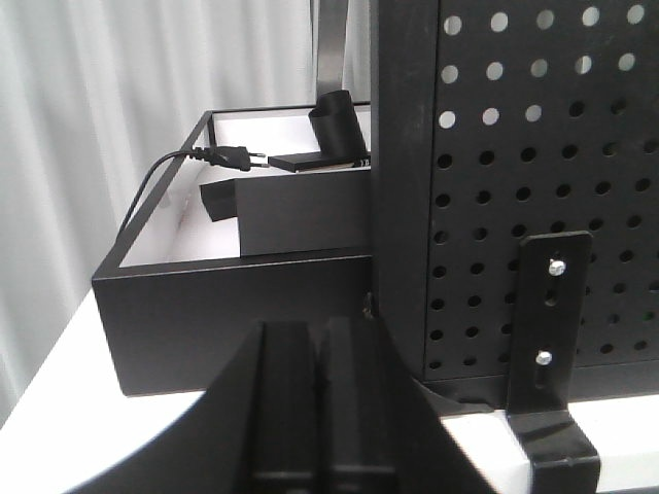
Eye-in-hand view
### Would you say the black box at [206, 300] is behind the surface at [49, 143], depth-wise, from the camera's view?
no

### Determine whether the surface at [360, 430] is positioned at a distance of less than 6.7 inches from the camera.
yes

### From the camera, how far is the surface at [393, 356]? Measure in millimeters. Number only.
96

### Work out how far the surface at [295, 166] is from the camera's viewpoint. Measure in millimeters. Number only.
534

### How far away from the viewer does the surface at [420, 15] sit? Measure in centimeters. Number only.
17.0

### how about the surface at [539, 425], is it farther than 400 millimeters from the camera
no

